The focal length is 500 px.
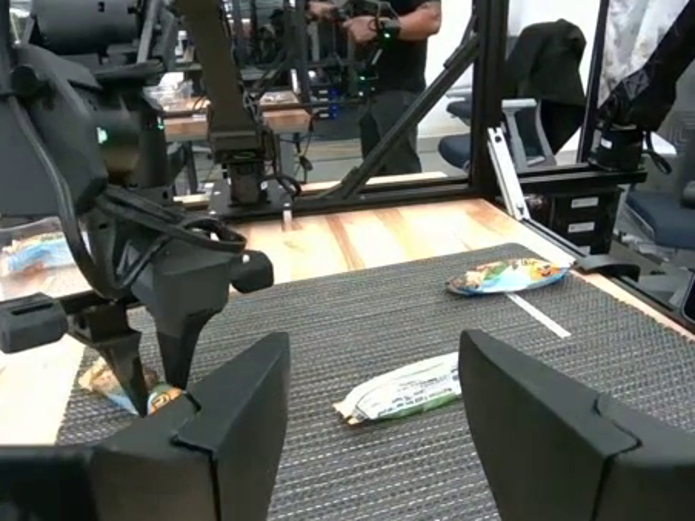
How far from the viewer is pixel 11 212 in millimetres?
227

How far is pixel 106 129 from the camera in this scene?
0.238 meters

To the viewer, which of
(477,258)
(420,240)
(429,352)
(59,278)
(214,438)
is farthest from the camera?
(420,240)

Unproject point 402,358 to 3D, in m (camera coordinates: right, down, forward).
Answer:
(0.044, 0.080, 0.405)

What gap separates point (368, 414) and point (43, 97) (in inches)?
9.99

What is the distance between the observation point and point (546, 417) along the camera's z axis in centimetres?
7.1

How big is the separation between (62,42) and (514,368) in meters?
0.304

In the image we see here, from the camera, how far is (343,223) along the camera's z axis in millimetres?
718

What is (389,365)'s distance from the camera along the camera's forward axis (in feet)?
1.308

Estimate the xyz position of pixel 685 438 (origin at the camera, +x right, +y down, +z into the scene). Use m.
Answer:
(0.042, 0.022, 0.062)

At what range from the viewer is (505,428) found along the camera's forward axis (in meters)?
0.084

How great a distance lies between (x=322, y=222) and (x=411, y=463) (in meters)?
0.469

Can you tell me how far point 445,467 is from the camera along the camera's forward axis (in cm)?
29.9

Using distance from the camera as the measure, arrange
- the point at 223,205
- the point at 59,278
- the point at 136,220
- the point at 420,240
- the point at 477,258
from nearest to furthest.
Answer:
the point at 136,220 < the point at 59,278 < the point at 477,258 < the point at 420,240 < the point at 223,205

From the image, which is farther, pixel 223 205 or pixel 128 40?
pixel 223 205

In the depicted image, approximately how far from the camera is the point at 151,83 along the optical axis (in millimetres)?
275

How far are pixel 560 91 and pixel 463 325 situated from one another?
2.488 metres

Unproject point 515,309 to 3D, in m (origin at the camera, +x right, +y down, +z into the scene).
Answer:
(0.159, 0.047, 0.474)

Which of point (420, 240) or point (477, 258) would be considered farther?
point (420, 240)

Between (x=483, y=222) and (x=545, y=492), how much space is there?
0.654 metres

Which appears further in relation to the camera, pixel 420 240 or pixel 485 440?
pixel 420 240

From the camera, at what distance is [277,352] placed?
9.3 cm

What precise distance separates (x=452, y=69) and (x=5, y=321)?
64.9cm
